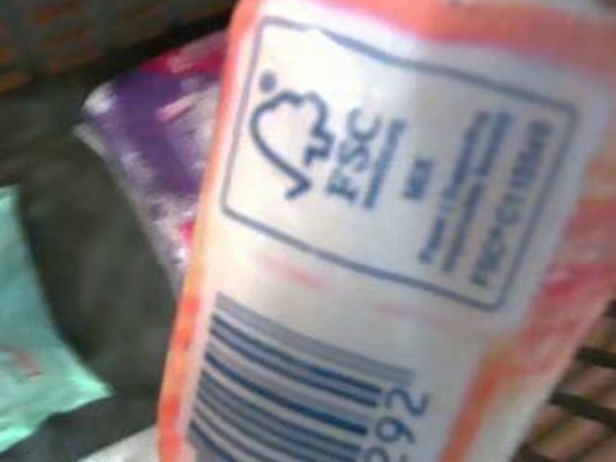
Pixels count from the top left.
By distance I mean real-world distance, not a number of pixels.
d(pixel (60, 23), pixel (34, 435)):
7.7 inches
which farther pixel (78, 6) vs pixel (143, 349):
pixel (143, 349)
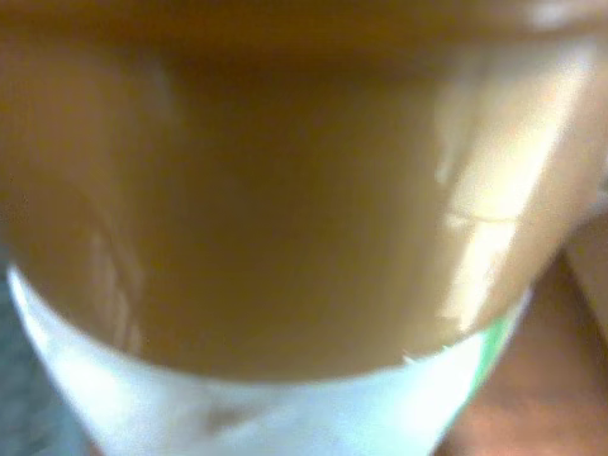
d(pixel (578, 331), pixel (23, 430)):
43.6 inches
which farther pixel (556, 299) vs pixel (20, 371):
pixel (556, 299)
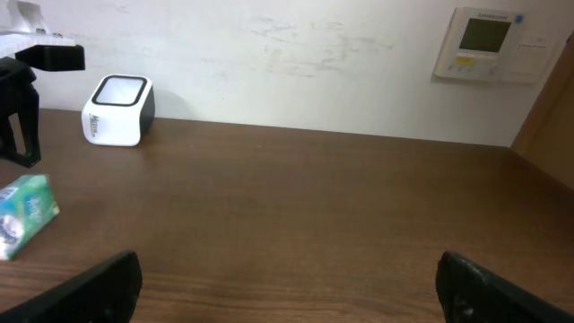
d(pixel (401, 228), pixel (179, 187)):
12.1 inches
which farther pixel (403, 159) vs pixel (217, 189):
pixel (403, 159)
